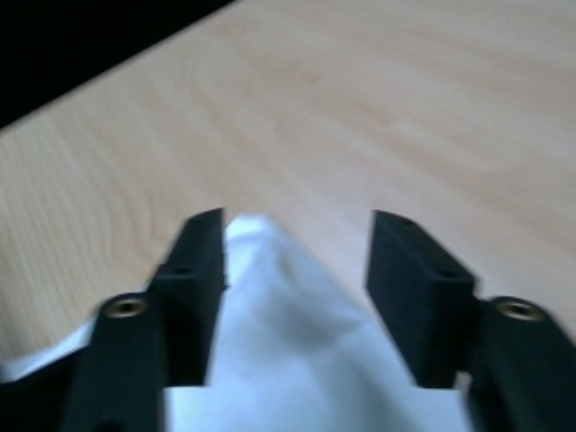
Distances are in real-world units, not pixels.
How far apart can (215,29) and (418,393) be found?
34.0 centimetres

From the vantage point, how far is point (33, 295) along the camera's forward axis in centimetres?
21.1

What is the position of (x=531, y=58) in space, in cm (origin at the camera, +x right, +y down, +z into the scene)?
(16.2, -10.5, 27.1)

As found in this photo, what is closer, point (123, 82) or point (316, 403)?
point (316, 403)

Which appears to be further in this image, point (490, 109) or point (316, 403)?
point (490, 109)

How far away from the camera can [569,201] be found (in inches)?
7.94

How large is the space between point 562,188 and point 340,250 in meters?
0.116

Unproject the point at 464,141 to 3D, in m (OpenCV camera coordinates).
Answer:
(0.102, -0.043, 0.235)

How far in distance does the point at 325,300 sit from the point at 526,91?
18.8 cm

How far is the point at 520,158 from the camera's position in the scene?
0.729ft

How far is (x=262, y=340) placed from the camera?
0.572 feet

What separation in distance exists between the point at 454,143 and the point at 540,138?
0.045 metres

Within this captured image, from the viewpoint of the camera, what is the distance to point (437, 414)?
0.496ft

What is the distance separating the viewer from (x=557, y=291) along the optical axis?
0.176m

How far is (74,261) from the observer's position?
22.2 centimetres

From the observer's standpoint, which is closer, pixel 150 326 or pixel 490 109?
pixel 150 326

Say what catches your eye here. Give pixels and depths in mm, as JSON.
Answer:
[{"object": "cloth", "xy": [286, 331], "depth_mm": 177}]

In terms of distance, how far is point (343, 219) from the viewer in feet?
0.701
